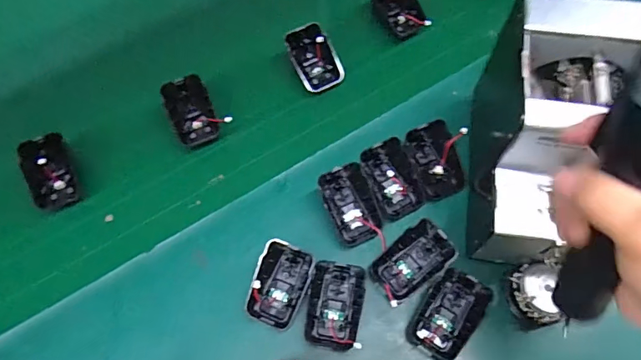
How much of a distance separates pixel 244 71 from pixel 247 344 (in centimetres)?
29.3

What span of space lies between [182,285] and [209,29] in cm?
30.5

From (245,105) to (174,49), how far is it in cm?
11.8

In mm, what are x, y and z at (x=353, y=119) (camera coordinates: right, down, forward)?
(35, -65, 502)

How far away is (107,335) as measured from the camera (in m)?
0.40

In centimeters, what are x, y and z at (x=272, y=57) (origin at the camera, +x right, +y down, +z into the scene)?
(-5.5, -13.9, 53.3)

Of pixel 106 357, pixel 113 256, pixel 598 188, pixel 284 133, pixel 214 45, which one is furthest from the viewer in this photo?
pixel 214 45

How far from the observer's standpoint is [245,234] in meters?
0.44

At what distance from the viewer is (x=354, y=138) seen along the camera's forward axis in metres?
0.48

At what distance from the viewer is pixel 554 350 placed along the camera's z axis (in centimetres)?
38.5

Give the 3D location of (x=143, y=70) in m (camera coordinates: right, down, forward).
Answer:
(-0.197, -0.123, 0.522)

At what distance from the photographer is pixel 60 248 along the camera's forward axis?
1.447 ft

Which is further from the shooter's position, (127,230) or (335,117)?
(335,117)

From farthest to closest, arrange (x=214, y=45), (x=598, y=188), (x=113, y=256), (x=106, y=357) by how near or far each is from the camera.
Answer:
(x=214, y=45) > (x=113, y=256) > (x=106, y=357) > (x=598, y=188)

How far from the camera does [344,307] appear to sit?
400 millimetres

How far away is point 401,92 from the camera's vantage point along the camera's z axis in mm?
508

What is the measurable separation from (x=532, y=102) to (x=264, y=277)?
255 millimetres

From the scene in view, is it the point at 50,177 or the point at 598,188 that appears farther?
the point at 50,177

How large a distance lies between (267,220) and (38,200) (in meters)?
0.22

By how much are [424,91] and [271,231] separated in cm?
22.6

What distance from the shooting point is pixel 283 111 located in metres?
0.50

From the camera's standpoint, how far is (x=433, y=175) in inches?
17.46

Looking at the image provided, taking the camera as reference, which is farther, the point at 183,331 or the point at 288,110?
the point at 288,110
